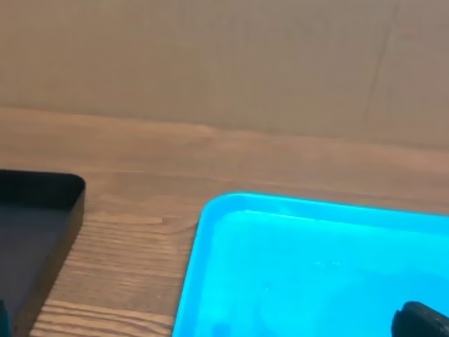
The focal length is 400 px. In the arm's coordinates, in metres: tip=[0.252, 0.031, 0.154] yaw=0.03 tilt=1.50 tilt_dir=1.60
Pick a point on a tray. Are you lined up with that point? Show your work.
Tray: at (361, 288)
Going straight down, the gripper lands: below the image
Offset right in the image: about 0.146 m
Offset up in the image: about 0.178 m
Image right, in the arm's axes = (cos(yaw), sin(yaw)) = (cos(0.03), sin(0.03)) = (1.000, 0.030)
Image up, in the arm's axes = (-sin(yaw), cos(yaw)) = (-0.030, 1.000)
Move = offset right * image right + offset up * image up = 0.146 * (1.000, 0.030) + 0.178 * (-0.030, 1.000) = (0.141, 0.182) m
Goal = tip + move = (0.252, 0.031) + (0.141, 0.182) = (0.393, 0.213) m
Distance to move = sqrt(0.141^2 + 0.182^2) = 0.230 m
Lined up (within 0.02 m)? 0.230 >= 0.02, so no
